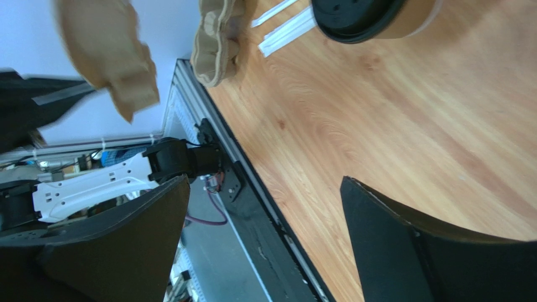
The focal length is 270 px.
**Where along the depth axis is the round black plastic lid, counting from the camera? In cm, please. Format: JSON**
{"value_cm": 20.3}

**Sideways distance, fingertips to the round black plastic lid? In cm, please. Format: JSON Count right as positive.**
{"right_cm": 6.5}

